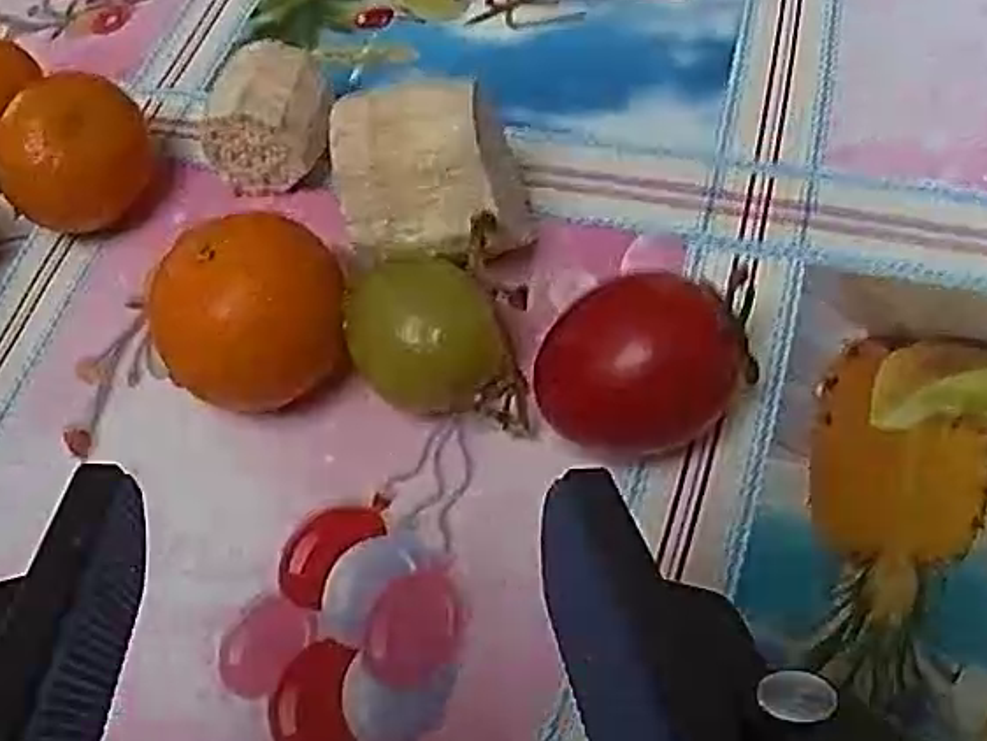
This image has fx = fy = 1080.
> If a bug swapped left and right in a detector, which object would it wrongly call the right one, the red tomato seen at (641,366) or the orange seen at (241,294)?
the orange
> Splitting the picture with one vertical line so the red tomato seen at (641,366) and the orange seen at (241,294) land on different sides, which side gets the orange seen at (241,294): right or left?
left
